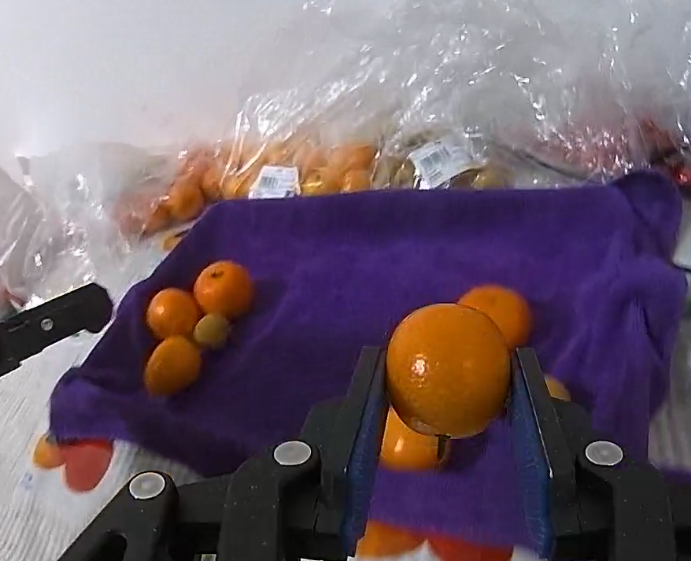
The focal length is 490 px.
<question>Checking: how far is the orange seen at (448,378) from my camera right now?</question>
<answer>roughly 10.2 cm</answer>
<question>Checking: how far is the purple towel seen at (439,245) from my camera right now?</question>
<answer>roughly 33.0 cm</answer>
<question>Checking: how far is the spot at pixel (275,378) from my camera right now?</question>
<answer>roughly 28.6 cm</answer>
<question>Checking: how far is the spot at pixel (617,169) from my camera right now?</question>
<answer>roughly 29.4 cm</answer>
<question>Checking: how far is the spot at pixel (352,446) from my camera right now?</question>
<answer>roughly 8.6 cm</answer>
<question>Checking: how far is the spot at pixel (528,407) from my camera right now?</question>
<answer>roughly 9.2 cm</answer>
